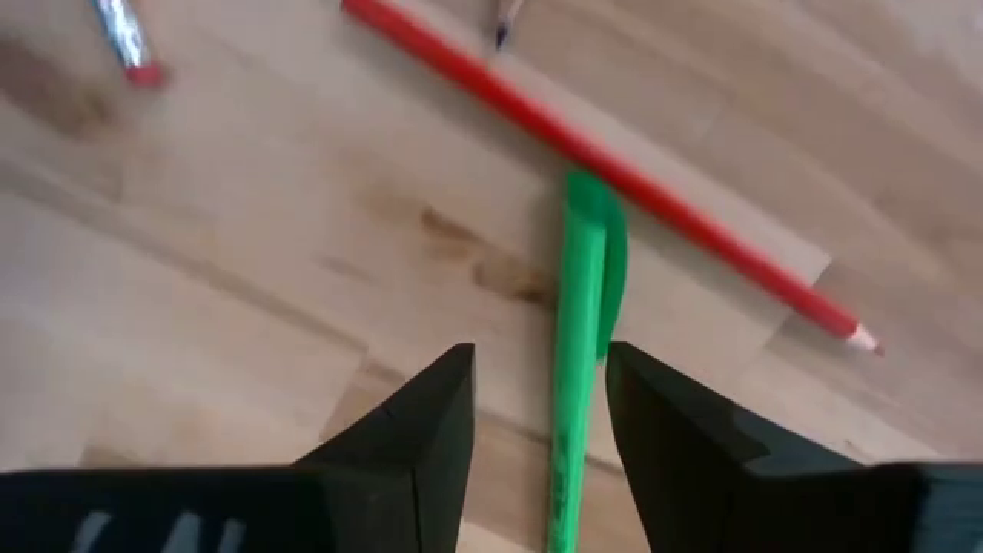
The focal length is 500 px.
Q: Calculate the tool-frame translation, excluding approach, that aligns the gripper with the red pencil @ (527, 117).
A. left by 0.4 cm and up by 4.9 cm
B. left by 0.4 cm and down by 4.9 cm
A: A
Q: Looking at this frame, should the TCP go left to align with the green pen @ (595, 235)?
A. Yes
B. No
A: B
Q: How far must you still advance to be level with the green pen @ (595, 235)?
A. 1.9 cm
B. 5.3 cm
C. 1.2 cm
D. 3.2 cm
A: D
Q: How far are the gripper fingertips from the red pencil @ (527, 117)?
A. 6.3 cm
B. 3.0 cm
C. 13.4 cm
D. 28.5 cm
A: A
